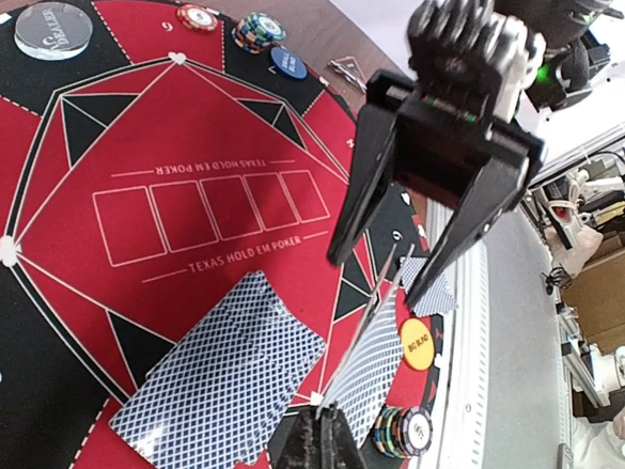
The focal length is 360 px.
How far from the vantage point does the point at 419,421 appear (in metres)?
0.239

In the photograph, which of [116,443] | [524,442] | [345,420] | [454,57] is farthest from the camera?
[524,442]

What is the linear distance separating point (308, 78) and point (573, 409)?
97.3cm

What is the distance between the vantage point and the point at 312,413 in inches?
3.34

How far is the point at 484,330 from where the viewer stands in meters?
0.407

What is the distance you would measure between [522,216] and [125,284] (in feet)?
2.878

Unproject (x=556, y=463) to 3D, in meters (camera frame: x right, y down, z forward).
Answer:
(0.420, 0.394, 0.435)

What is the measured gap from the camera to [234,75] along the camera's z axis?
0.995ft

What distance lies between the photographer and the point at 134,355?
0.162m

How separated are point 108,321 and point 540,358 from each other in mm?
640

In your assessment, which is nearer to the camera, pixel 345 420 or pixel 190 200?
pixel 345 420

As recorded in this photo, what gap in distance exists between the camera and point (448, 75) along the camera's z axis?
121 millimetres

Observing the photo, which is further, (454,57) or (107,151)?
(107,151)

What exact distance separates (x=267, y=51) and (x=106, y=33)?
177mm

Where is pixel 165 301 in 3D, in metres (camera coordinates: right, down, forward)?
(-0.082, 0.037, 0.186)

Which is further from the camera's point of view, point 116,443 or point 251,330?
point 251,330

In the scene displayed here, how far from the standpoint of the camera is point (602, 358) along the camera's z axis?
75.5 cm

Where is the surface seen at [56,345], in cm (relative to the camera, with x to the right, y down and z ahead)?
(-12.3, 5.3, 13.7)

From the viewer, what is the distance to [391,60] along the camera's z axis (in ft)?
2.067

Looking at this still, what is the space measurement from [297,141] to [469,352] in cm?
29.1

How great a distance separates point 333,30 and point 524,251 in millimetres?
571

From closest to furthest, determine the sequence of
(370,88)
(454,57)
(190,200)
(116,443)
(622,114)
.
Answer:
(454,57) < (116,443) < (370,88) < (190,200) < (622,114)

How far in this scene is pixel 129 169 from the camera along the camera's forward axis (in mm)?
202
